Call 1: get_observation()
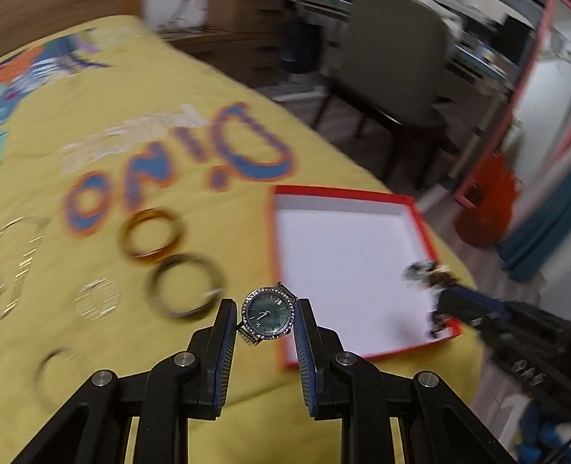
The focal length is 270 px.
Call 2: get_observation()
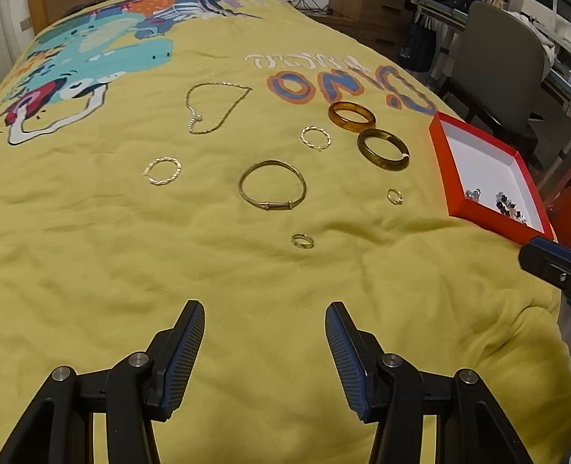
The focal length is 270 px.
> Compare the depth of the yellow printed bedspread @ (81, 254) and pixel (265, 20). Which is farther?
Pixel (265, 20) is further.
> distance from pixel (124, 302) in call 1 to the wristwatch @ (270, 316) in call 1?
approx 19.8 cm
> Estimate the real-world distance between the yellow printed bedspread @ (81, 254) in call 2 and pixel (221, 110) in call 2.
About 26.1 cm apart.
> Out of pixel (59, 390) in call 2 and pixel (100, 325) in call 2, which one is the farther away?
Pixel (100, 325) in call 2 is the farther one.
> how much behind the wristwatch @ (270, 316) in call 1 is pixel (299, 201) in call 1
Depth difference is 22.6 cm.
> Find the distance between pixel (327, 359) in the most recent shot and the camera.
18.6 cm or so.
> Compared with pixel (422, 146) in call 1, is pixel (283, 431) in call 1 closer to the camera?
Yep
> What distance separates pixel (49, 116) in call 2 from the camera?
Roughly 33.5 cm.
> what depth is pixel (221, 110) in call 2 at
Roughly 34.9 cm.
